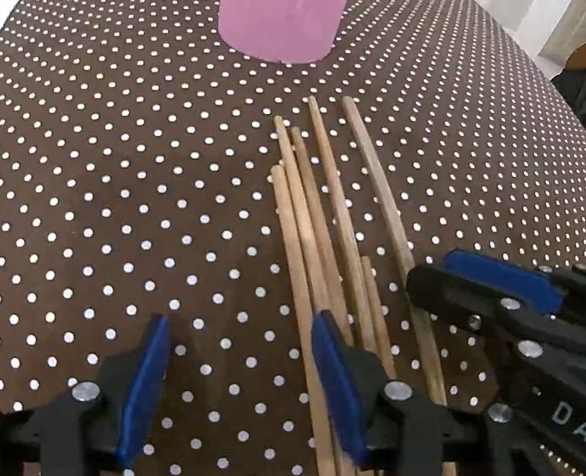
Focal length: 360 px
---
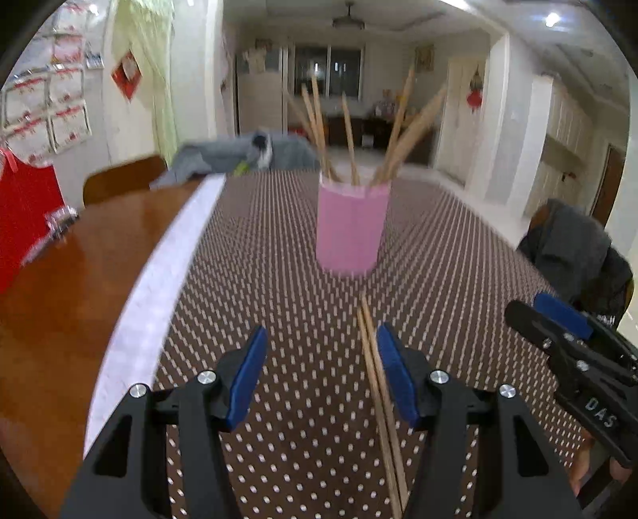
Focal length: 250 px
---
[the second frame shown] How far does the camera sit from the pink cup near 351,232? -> 10.1 in
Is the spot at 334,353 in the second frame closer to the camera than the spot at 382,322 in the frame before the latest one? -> No
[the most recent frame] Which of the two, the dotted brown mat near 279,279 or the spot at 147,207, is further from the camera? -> The spot at 147,207
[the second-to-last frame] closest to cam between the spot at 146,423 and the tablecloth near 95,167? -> The spot at 146,423
